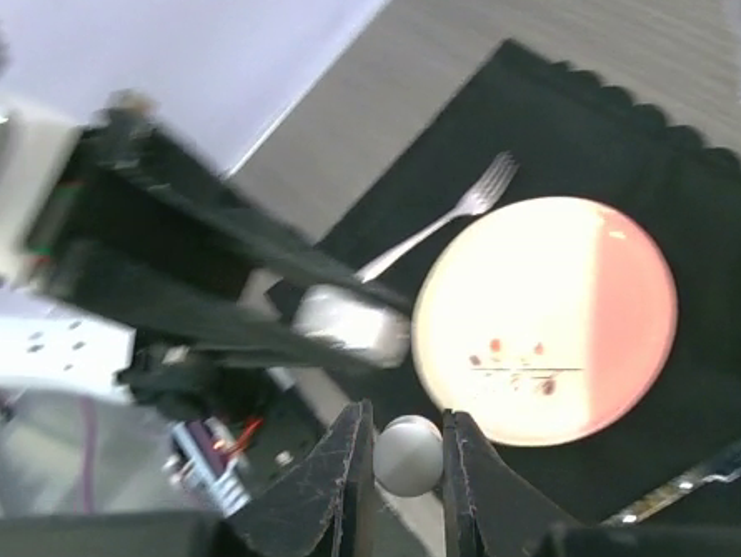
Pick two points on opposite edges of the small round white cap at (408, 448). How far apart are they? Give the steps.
Actual size ~ 1.6 cm
Opposite edges: (408, 416), (408, 497)
Size in pixels = 497 - 416 = 81 px
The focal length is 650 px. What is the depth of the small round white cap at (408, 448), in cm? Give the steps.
Depth = focal length * actual size / size in pixels = 650 * 1.6 / 81 = 12.8 cm
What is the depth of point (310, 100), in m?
0.730
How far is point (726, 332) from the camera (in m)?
0.467
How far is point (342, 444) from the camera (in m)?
0.114
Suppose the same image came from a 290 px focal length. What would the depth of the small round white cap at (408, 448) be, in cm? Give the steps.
Depth = focal length * actual size / size in pixels = 290 * 1.6 / 81 = 5.7 cm
